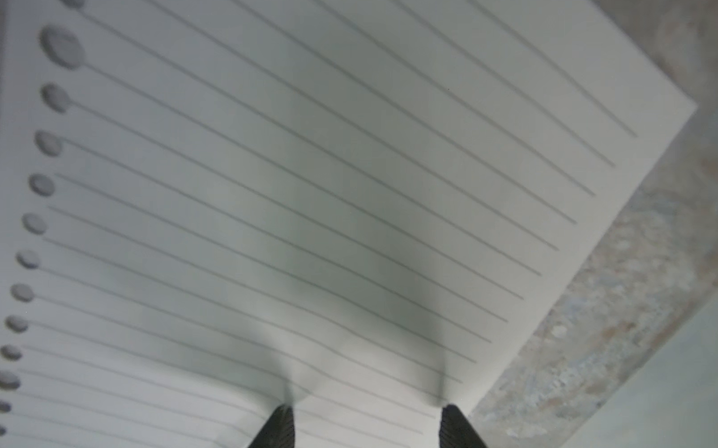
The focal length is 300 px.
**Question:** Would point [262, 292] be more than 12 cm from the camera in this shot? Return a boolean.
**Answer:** false

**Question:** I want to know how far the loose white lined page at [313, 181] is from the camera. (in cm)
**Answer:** 7.7

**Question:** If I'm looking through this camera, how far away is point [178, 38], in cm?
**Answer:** 6.6

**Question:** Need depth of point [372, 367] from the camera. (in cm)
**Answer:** 10.0

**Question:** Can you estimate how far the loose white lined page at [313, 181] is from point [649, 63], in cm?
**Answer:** 8.6

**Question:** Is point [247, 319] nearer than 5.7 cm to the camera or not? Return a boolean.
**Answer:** false

